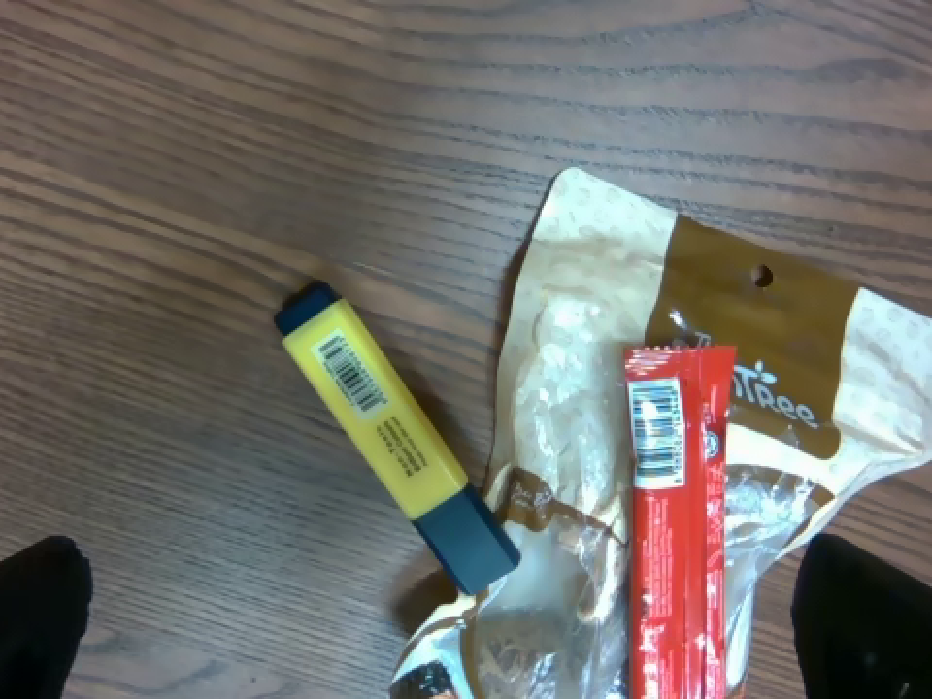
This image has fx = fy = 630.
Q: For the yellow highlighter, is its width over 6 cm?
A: no
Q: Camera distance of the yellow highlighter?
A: 20.4 cm
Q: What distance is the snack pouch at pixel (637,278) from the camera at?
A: 20.3 cm
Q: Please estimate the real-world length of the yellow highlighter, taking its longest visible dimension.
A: 11.6 cm
